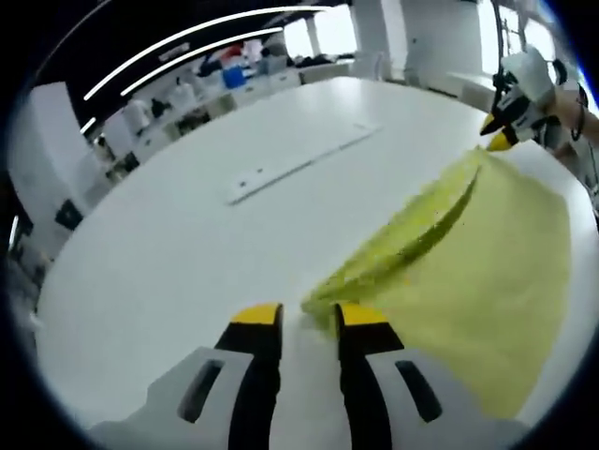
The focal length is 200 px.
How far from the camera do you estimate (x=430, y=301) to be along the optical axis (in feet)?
0.379

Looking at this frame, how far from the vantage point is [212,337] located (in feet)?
0.428

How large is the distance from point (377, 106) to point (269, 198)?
1.239 feet

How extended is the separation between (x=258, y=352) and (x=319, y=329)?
0.231 ft

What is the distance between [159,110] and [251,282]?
564.4 centimetres

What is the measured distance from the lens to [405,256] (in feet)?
0.482

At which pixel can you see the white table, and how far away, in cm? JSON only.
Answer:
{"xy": [187, 234], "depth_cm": 22.1}

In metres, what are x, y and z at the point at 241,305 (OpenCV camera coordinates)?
(-0.055, 0.070, 0.149)

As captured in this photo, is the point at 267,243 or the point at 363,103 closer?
the point at 267,243

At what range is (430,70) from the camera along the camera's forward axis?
8.762ft

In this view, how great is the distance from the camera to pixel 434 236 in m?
0.152

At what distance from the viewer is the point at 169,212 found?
0.267 metres

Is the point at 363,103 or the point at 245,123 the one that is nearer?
the point at 363,103

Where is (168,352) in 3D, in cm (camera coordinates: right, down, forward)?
(-12.9, 12.2, 12.0)

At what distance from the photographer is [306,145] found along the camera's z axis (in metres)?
0.310

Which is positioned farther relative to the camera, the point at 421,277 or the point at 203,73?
the point at 203,73

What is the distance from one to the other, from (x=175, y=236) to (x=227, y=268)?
0.113 m

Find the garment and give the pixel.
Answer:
(487, 254)

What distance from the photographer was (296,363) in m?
0.112
